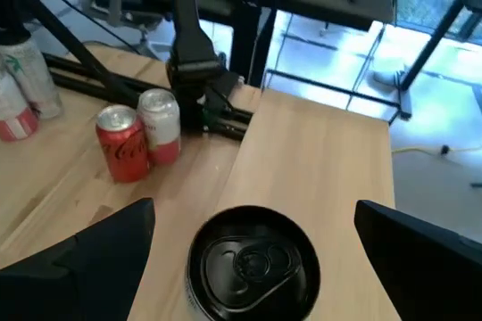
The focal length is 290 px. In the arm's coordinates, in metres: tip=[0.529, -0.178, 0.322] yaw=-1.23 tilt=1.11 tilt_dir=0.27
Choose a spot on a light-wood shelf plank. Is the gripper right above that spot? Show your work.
Light-wood shelf plank: pixel (323, 169)
Spot straight below the gripper: (252, 238)
Error right in the picture ≈ 0.124 m
Error up in the picture ≈ 0.176 m
Picture right, in the arm's axes = (cos(yaw), sin(yaw)) = (cos(-1.23), sin(-1.23)) = (0.334, -0.942)
Picture up, in the arm's axes = (-sin(yaw), cos(yaw)) = (0.942, 0.334)
Move = error right · picture right + error up · picture up = 0.124 · (0.334, -0.942) + 0.176 · (0.942, 0.334) = (0.207, -0.058) m
New position = tip + move = (0.529, -0.178) + (0.207, -0.058) = (0.736, -0.236) m
Distance to move = √(0.207² + (-0.058)²) = 0.215 m
Lined up (within 0.02 m)? 0.215 ≥ 0.02, so no
